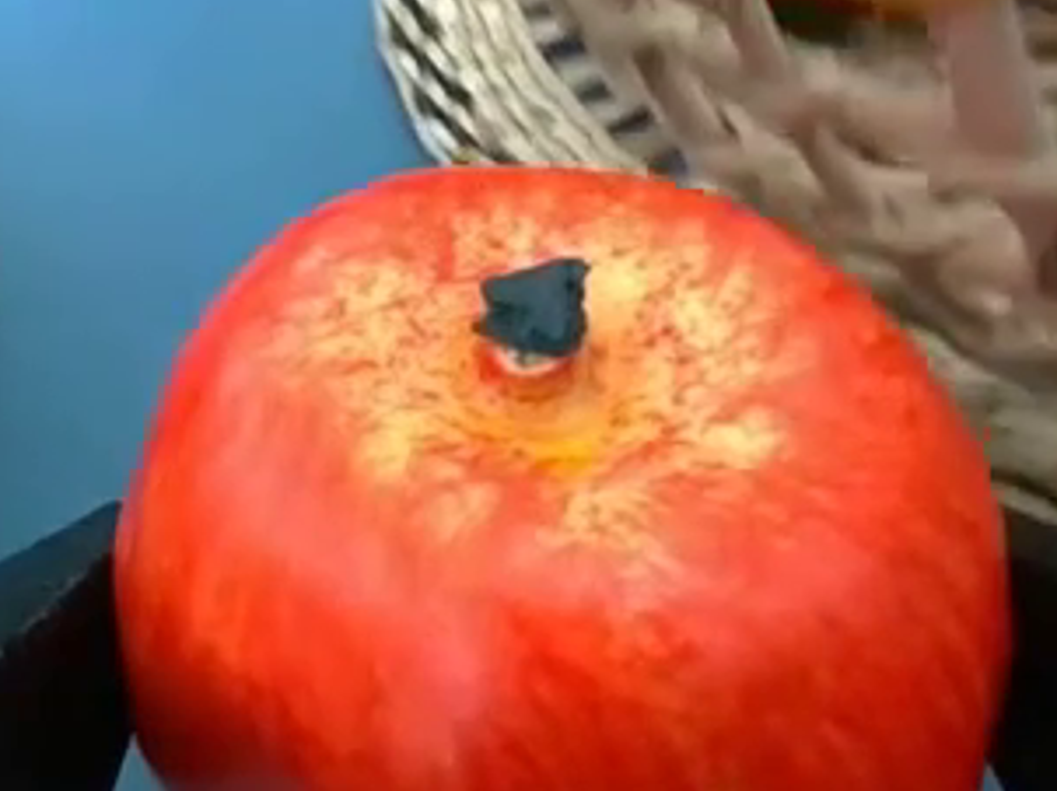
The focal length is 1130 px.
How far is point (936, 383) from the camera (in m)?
0.090
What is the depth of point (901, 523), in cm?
7.8
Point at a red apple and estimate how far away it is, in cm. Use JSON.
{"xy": [568, 554], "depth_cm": 7.5}
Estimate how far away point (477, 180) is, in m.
0.099
